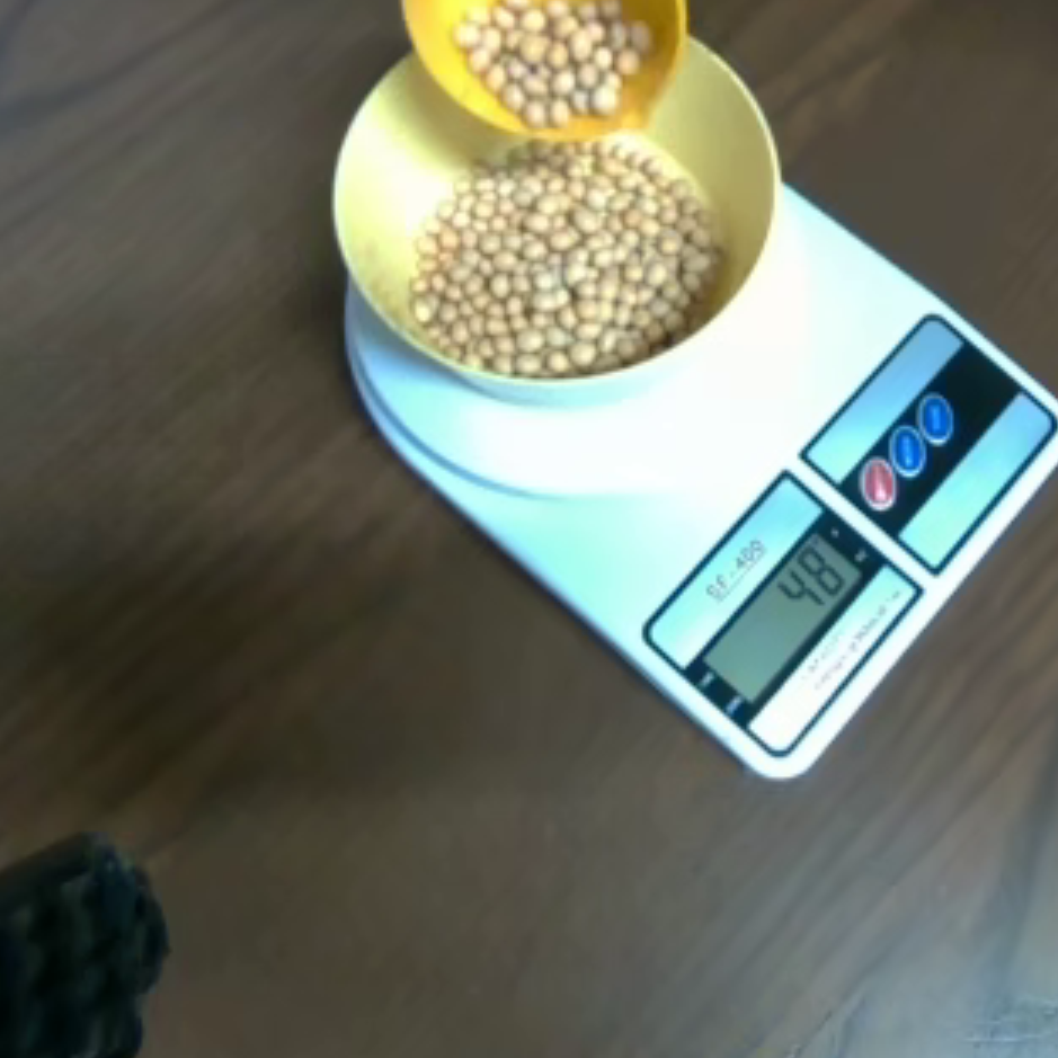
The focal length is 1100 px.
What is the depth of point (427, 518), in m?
0.348
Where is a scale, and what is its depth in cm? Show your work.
Position in the image: (755, 515)
Endpoints: (536, 577), (836, 224)
Span in the image = sqrt((836 - 536)^2 + (577 - 224)^2) = 463 px
True span: about 15.0 cm
Distance = focal length * true span / span in the image = 1100 * 15.0 / 463 = 35.6 cm
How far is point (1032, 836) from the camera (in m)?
0.319
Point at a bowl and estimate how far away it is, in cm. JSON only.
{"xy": [417, 143], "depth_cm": 31.8}
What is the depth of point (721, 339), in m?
0.340
